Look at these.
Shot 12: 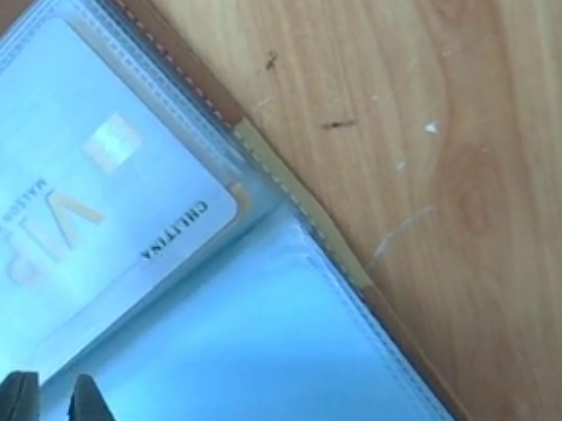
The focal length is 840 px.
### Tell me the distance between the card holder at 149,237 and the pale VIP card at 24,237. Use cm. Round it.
3 centimeters.

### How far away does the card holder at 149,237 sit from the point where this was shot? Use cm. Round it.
17 centimeters.

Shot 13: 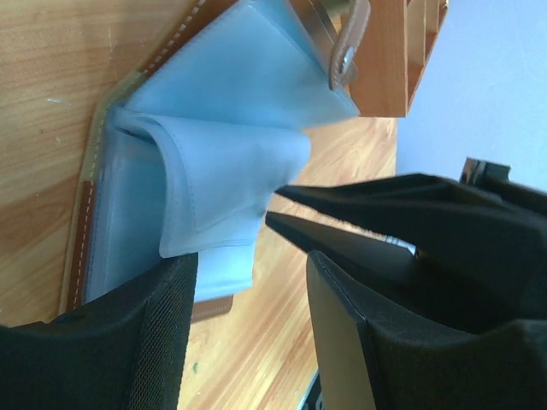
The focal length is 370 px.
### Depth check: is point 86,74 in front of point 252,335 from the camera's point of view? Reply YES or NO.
YES.

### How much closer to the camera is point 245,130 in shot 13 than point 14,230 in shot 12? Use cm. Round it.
3 centimeters.

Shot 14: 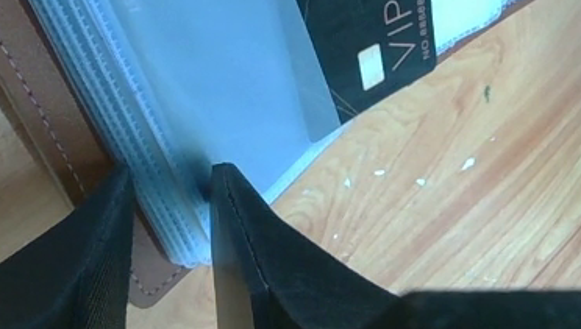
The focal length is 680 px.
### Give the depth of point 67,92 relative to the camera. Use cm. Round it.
13 centimeters.

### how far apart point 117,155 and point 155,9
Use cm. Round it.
3 centimeters.

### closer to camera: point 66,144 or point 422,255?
Point 66,144.

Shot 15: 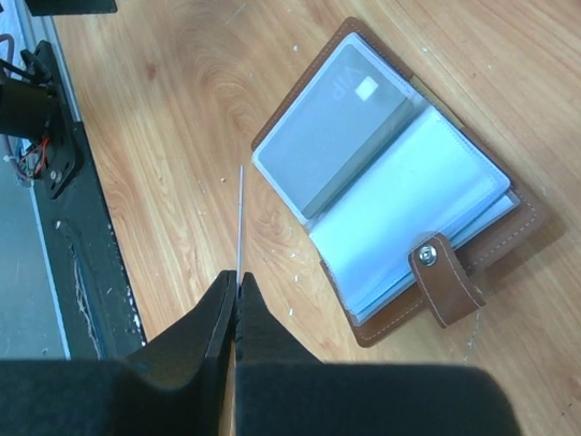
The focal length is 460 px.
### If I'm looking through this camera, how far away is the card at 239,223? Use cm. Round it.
32 centimeters.

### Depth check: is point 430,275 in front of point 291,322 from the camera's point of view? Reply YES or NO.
YES.

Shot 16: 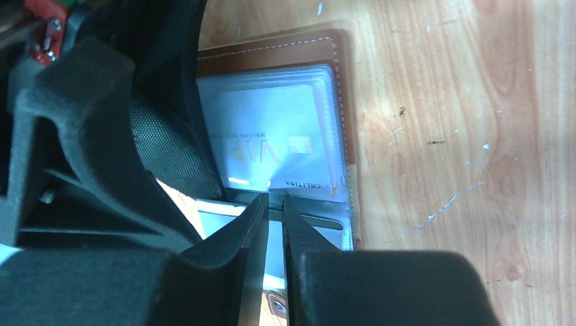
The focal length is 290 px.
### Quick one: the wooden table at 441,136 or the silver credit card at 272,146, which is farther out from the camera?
The silver credit card.

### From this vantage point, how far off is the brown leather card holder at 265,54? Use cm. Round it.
13 centimeters.

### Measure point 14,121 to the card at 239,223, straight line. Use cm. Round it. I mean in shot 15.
32 centimeters.

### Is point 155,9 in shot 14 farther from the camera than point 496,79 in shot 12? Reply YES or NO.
NO.

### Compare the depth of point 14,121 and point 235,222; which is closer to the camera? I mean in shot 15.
Point 235,222.

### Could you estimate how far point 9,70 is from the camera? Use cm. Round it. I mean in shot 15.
54 centimeters.

